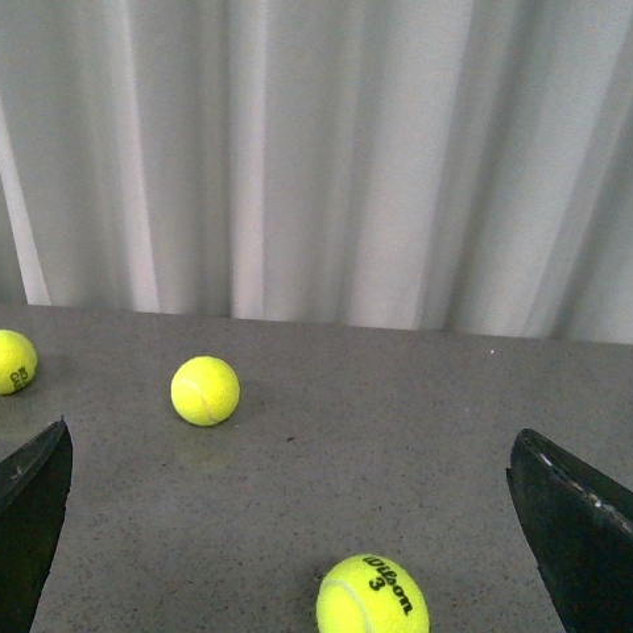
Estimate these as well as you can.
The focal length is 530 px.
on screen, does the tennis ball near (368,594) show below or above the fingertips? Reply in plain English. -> The tennis ball near (368,594) appears below the fingertips in the photo.
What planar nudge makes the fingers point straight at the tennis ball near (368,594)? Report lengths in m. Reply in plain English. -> The move is 0.067 m right and 0.221 m down.
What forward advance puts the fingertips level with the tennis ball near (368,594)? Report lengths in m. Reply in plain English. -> About 0.109 m.
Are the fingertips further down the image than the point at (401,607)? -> No.
